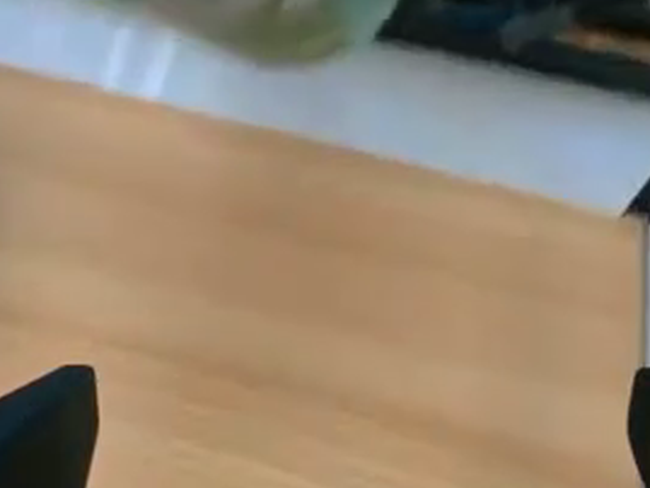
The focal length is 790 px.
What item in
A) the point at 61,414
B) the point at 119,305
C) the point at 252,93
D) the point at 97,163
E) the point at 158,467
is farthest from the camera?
the point at 252,93

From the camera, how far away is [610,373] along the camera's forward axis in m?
0.267

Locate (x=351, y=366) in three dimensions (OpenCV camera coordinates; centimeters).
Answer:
(0.8, 4.0, 25.5)

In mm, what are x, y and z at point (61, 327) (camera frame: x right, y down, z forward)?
(-85, 27, 246)

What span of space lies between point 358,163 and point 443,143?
0.213 meters

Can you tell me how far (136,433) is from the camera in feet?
0.763

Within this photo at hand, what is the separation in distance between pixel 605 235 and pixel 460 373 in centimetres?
8.2

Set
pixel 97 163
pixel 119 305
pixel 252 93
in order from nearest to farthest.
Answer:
pixel 119 305 → pixel 97 163 → pixel 252 93

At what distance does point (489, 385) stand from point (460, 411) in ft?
0.046

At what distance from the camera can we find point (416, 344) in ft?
0.861

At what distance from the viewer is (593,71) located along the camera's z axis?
0.532m

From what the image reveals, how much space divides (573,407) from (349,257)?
8.9cm

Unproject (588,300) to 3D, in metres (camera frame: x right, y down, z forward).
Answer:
(0.091, 0.020, 0.280)

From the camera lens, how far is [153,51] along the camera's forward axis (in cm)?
50.3

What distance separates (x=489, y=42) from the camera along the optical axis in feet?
1.721

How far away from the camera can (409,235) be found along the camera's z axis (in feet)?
0.930

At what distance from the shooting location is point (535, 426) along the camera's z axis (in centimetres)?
25.4

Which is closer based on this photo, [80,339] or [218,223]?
[80,339]

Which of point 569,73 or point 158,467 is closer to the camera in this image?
point 158,467

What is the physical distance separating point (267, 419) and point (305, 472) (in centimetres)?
2.0

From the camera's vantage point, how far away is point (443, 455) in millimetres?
244

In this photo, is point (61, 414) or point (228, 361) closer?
point (61, 414)

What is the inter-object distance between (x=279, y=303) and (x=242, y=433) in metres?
0.047
